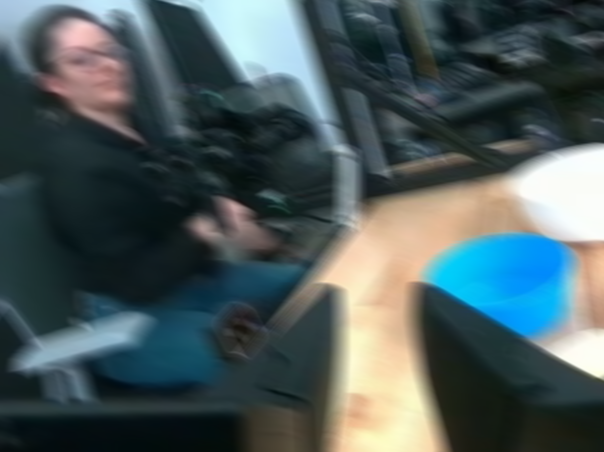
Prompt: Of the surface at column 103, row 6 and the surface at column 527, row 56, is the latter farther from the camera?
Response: No.

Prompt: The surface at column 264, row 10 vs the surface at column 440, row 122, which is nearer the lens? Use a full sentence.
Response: Of the surface at column 264, row 10 and the surface at column 440, row 122, the shallower in depth is the surface at column 440, row 122.

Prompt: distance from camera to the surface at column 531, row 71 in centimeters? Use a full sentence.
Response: The z-distance from the camera to the surface at column 531, row 71 is 49.9 cm.

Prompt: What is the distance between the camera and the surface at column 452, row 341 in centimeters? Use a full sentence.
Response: The surface at column 452, row 341 sits 7.7 cm from the camera.

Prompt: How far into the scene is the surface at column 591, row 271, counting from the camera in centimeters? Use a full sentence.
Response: The surface at column 591, row 271 lies at roughly 37.9 cm from the camera.

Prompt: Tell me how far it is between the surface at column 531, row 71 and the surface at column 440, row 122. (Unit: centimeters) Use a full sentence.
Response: The surface at column 531, row 71 and the surface at column 440, row 122 are 27.2 cm apart.

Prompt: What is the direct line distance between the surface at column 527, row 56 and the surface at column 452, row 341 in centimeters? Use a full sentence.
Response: Measured in 3D, the distance from the surface at column 527, row 56 to the surface at column 452, row 341 is 52.8 cm.

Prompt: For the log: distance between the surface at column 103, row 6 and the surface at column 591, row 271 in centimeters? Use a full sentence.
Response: As the crow flies, the surface at column 103, row 6 to the surface at column 591, row 271 is 288.8 cm.

